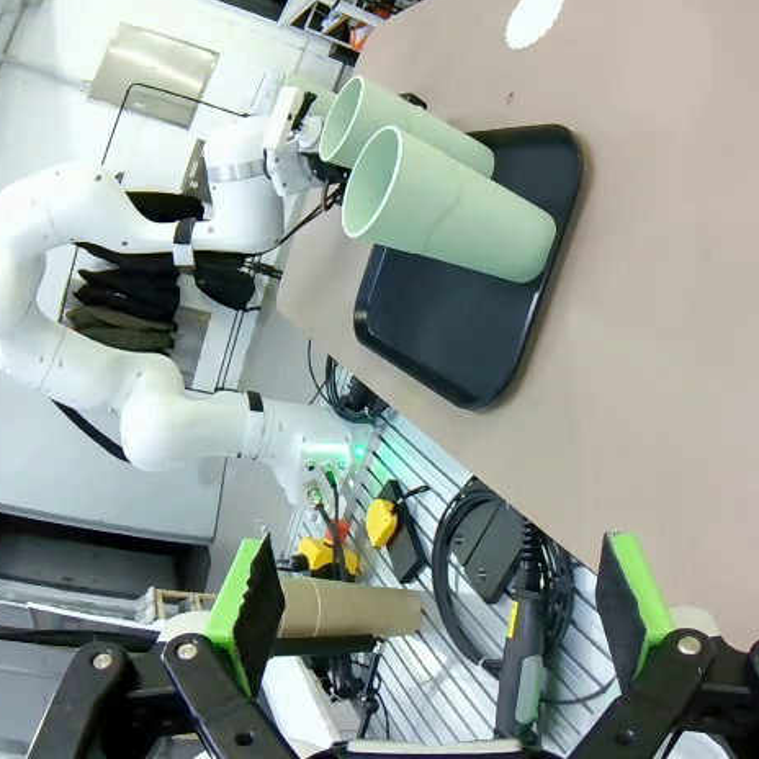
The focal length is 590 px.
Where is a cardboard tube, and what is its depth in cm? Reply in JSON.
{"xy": [324, 607], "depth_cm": 69.0}
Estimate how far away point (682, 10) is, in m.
0.377
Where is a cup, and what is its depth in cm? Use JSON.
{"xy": [414, 202], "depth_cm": 39.1}
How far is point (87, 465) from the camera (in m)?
4.047
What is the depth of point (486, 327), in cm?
52.6
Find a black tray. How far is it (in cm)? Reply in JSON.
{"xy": [450, 324], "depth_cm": 57.9}
